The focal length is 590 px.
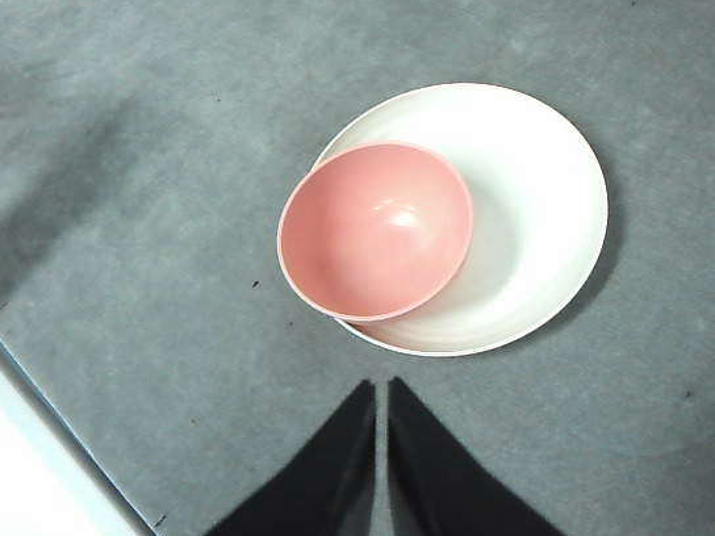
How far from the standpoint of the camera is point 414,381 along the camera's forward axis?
36.5 centimetres

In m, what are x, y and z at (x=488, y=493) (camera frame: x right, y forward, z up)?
(0.017, 0.079, -0.030)

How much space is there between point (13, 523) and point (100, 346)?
0.398 feet

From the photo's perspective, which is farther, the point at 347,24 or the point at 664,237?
the point at 347,24

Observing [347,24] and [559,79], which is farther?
[347,24]

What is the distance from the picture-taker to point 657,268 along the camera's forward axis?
35.4 cm

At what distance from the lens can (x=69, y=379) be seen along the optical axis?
1.398 feet

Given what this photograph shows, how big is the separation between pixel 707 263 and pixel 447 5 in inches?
11.55

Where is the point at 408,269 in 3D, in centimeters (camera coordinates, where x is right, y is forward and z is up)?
(3.3, 39.0, -0.1)

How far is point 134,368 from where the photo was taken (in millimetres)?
417

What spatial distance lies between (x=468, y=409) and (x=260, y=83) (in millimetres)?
324

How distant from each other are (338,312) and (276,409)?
0.08 m

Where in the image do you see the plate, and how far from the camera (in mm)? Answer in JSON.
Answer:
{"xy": [539, 206], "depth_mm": 382}

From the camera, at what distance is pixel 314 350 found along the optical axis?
1.286ft

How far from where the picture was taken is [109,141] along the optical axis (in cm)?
52.1

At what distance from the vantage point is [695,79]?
40.4 cm

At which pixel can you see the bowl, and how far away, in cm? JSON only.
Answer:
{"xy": [375, 231], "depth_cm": 40.5}

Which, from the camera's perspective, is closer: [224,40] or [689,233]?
[689,233]

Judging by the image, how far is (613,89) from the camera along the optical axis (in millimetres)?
417
